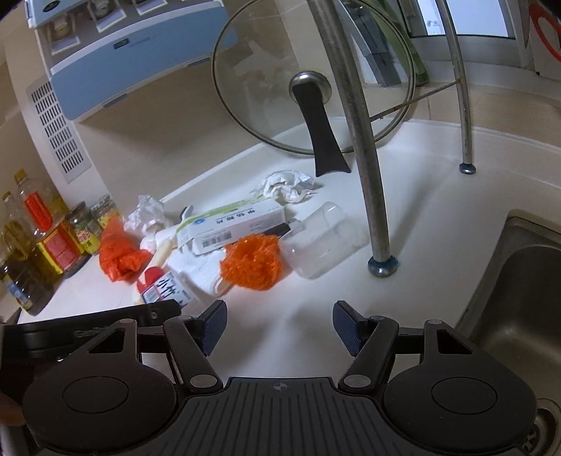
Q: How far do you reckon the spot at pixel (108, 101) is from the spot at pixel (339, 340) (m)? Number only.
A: 0.412
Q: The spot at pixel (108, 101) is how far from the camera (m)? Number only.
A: 0.279
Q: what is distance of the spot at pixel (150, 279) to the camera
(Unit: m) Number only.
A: 0.293
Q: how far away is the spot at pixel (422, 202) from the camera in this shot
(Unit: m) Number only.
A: 0.286
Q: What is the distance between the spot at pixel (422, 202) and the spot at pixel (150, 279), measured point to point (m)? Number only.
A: 0.346
